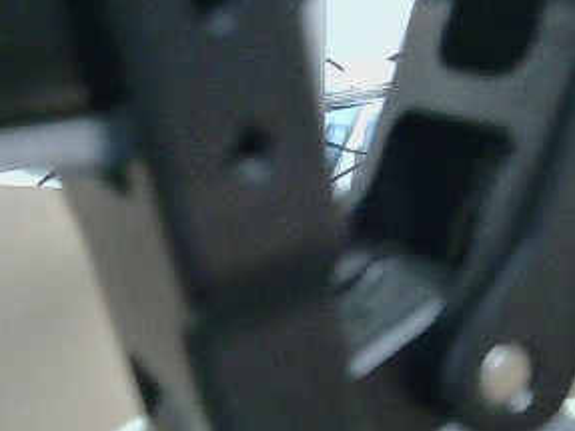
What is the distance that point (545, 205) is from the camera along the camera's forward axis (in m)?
0.082

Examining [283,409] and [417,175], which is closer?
[283,409]

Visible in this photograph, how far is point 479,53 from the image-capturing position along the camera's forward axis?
84mm

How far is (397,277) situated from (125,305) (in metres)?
0.028

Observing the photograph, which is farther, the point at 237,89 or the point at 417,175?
the point at 417,175

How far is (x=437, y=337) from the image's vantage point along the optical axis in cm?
8.3

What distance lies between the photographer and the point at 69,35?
0.193 feet

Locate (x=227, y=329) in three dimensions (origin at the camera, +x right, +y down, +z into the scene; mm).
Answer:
(-4, 8, 67)

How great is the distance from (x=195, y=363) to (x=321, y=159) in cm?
1.8

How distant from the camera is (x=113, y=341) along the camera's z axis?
1.519ft

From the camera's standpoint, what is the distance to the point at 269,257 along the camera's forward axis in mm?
66

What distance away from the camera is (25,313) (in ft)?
1.607

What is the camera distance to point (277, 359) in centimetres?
7.0

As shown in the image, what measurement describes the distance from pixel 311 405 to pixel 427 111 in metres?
0.034

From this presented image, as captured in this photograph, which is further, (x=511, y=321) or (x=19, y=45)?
(x=511, y=321)

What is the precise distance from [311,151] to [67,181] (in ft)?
0.068

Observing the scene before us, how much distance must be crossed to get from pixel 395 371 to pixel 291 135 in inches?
1.15

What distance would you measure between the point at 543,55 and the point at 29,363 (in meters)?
0.405

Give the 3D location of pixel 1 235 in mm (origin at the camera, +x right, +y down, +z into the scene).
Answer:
(-177, 13, 572)

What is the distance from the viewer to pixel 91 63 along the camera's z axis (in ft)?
0.195

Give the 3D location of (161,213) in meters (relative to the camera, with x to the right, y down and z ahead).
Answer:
(-0.009, 0.000, 0.063)
